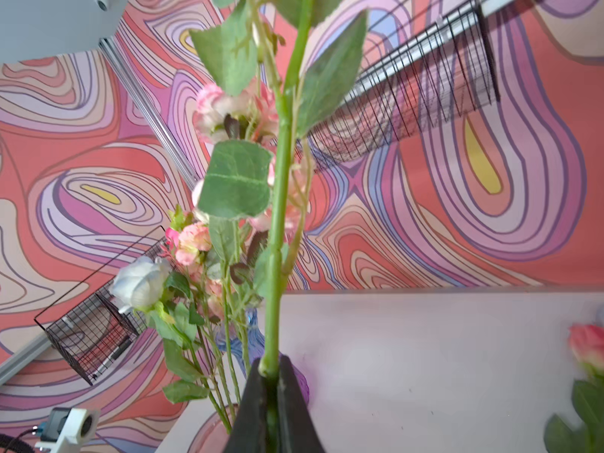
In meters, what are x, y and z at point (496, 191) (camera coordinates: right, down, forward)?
(0.338, -0.059, 0.502)

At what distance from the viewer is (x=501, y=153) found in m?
0.47

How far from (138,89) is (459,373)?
105.2cm

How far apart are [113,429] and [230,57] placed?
864mm

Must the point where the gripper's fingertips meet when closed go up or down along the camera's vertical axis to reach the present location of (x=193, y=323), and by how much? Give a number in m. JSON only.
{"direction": "down", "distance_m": 0.057}

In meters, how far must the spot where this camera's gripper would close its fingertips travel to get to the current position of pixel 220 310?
0.23

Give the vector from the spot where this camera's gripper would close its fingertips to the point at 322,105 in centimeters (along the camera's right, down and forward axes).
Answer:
(2.1, -9.2, 0.3)

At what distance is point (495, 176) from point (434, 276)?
24.3 centimetres

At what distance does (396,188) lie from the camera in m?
0.58

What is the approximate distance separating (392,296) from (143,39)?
3.105ft

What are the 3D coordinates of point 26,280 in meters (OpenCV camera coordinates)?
(-0.638, 0.118, 0.503)

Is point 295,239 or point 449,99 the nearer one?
point 295,239

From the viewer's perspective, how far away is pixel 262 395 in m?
0.07

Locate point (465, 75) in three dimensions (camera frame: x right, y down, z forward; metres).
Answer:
(0.252, -0.223, 0.439)

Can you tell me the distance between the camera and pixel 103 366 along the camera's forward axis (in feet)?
1.62

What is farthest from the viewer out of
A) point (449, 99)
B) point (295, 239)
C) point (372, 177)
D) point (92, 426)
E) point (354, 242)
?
point (354, 242)

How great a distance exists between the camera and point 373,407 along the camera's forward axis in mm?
462

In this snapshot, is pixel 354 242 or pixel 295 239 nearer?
pixel 295 239

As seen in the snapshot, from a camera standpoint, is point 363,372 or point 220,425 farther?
point 363,372

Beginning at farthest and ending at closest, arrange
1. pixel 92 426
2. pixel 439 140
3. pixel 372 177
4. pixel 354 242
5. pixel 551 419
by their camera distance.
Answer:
1. pixel 354 242
2. pixel 372 177
3. pixel 439 140
4. pixel 551 419
5. pixel 92 426

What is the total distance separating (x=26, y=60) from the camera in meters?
0.56

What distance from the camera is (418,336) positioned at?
54.1 cm

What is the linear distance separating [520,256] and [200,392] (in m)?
0.59

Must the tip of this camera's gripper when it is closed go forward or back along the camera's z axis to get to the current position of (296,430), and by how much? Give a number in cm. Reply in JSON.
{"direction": "back", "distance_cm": 3.2}

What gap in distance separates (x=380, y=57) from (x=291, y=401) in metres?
0.54

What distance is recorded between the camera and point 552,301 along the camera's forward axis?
0.49 meters

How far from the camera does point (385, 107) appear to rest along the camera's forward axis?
0.51m
